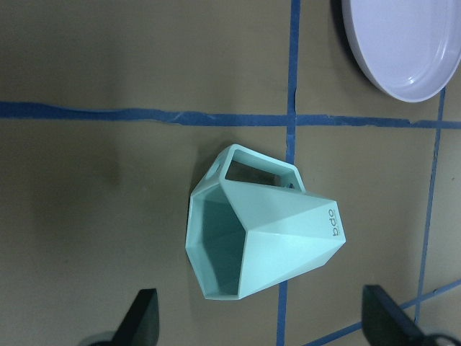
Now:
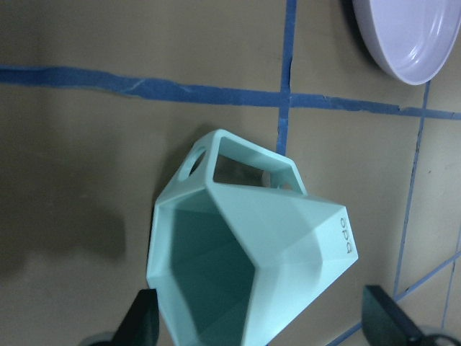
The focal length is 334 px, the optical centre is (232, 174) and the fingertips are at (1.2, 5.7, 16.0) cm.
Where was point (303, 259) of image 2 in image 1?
[286, 232]
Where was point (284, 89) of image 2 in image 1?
[290, 112]
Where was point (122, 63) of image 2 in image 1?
[167, 103]
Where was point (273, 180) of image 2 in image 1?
[281, 181]
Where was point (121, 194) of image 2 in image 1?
[168, 189]
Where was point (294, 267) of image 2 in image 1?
[278, 236]
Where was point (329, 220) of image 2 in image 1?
[316, 209]
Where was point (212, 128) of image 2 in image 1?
[230, 143]
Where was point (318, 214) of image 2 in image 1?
[304, 204]
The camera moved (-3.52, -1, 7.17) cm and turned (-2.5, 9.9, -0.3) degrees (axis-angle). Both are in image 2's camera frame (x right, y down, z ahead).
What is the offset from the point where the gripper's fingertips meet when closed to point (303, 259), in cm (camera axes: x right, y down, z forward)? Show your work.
In image 1: (286, 232)
Lens distortion: small
Without the rotation = (286, 232) rotated by (2.5, -9.9, 0.3) degrees = (227, 217)
Parallax in x = 227 - 303 = -76 px
Pixels from centre = 227 - 232 = -5 px
Depth = (focal length × move right - pixels from centre × move ahead) / parallax = (334 × (-3.52) - (-5) × 7.17) / (-76) = (-1175.68 - (-35.85)) / (-76) = -1139.83 / (-76) = 15.0 cm
Right of the camera = (x - centre x) × depth / focal length = (303 - 232) × 15.0 / 334 = 3.2 cm
Down from the camera = (y - centre y) × depth / focal length = (259 - 174) × 15.0 / 334 = 3.8 cm
From the fingertips = (right, down, depth) - fingertips = (3.2, 3.8, 15.0) - (1.2, 5.7, 16.0) = (2.0, -1.9, -1.0) cm
If I closed now, would that point be between the fingertips? no
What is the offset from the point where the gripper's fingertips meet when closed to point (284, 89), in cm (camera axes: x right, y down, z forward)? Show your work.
In image 1: (290, 112)
Lens distortion: small
Without the rotation = (290, 112) rotated by (2.5, -9.9, 0.3) degrees = (232, 98)
Parallax in x = 232 - 284 = -52 px
Pixels from centre = 232 - 232 = 0 px
Depth = (focal length × move right - pixels from centre × move ahead) / parallax = (334 × (-3.52) - 0 × 7.17) / (-52) = (-1175.68 - 0) / (-52) = -1175.68 / (-52) = 22.6 cm
Right of the camera = (x - centre x) × depth / focal length = (284 - 232) × 22.6 / 334 = 3.5 cm
Down from the camera = (y - centre y) × depth / focal length = (89 - 174) × 22.6 / 334 = -5.8 cm
From the fingertips = (right, down, depth) - fingertips = (3.5, -5.8, 22.6) - (1.2, 5.7, 16.0) = (2.3, -11.5, 6.6) cm
If I closed now, would that point be between the fingertips? no
